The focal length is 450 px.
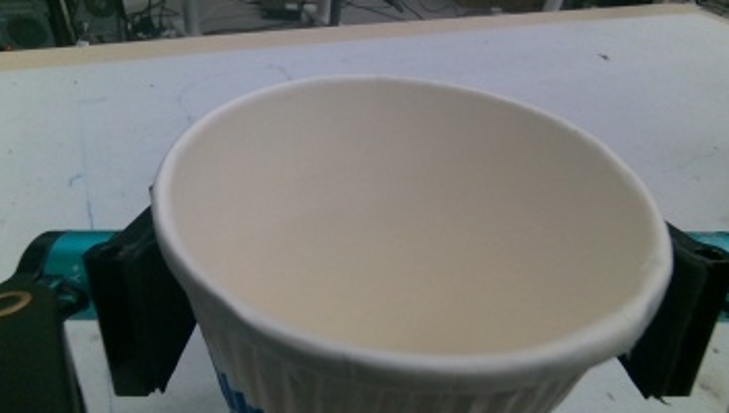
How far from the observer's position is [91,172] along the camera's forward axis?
0.20 meters

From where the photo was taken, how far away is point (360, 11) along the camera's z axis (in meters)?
2.12

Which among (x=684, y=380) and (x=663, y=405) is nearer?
(x=684, y=380)

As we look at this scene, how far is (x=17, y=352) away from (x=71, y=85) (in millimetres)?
248

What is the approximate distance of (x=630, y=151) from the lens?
0.28 metres

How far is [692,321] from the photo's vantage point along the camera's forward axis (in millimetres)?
76

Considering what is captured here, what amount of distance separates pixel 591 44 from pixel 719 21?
253 millimetres

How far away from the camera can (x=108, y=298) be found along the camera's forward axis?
0.234 feet

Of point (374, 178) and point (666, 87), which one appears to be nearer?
point (374, 178)

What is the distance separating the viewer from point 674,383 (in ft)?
0.27

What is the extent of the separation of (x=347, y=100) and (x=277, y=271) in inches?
1.68

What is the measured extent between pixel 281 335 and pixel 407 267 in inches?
2.18

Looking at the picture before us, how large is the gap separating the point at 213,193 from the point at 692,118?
0.36m

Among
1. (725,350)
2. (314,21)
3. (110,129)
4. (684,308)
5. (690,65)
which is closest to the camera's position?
(684,308)

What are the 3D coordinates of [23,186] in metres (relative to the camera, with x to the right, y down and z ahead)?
(-0.145, -0.008, 0.181)

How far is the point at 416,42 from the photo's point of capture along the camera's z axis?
359 mm

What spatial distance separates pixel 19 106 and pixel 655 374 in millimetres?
287

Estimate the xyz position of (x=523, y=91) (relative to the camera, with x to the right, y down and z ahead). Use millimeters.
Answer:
(112, -81, 318)

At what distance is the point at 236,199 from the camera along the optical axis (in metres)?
0.09

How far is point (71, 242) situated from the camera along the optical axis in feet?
0.26

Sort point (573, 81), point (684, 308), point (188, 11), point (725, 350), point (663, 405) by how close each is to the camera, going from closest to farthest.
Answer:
point (684, 308) < point (663, 405) < point (725, 350) < point (573, 81) < point (188, 11)

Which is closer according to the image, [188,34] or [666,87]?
[666,87]

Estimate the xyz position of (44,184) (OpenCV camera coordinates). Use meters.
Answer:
(-0.138, -0.009, 0.185)
